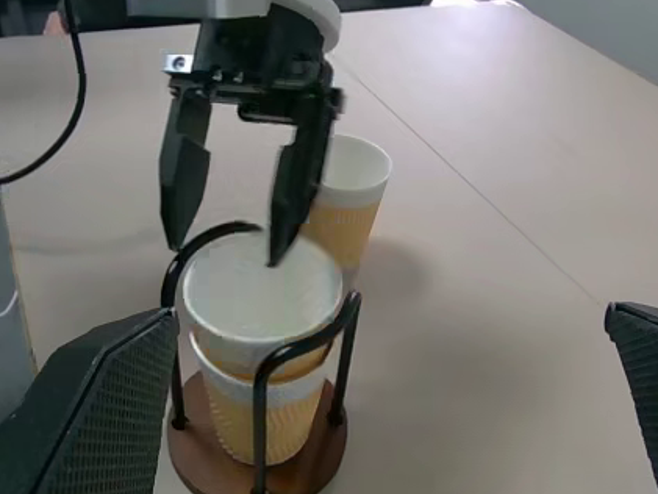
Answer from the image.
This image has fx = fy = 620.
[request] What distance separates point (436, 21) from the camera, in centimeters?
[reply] 86 cm
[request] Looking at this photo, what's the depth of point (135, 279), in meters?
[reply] 0.43 m
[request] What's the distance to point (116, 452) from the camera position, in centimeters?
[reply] 8 cm
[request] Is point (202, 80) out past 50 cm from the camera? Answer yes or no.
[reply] no
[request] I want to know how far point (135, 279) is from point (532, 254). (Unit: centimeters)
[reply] 31 cm
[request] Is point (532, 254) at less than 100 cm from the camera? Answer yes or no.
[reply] yes
